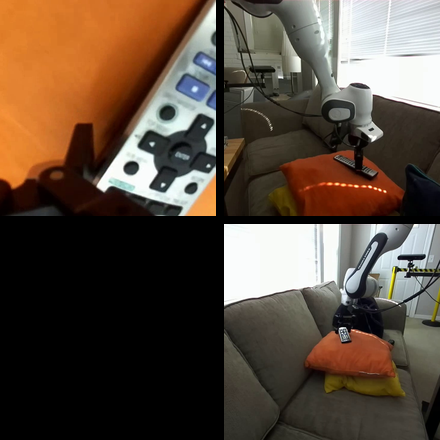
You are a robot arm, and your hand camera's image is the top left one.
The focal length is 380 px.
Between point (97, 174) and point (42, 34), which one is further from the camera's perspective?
point (97, 174)

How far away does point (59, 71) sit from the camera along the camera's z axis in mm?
151

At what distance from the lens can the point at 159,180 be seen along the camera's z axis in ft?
0.560

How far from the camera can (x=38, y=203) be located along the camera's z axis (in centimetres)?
11.5

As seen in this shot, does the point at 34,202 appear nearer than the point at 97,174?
Yes

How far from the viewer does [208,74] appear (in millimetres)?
150

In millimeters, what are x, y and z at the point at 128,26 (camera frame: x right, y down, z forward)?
(8, -31, 144)

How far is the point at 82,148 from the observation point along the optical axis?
0.443 feet

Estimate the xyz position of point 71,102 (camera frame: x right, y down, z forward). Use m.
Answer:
(-0.015, -0.002, 0.159)

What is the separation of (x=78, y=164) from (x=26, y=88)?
4.4cm

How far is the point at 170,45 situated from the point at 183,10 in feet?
0.048

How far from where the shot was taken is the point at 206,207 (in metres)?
0.207

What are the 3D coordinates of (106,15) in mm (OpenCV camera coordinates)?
(-1, -35, 141)

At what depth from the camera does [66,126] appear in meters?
0.165

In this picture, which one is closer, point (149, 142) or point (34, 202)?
point (34, 202)

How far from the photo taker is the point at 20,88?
0.503ft

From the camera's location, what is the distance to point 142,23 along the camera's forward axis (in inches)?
5.70

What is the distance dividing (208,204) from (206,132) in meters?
0.060

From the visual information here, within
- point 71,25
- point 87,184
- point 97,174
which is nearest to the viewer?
point 87,184

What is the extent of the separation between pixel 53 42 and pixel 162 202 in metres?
0.089

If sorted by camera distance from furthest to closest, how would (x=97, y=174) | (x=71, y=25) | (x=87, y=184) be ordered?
1. (x=97, y=174)
2. (x=71, y=25)
3. (x=87, y=184)

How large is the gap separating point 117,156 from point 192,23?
0.062 m
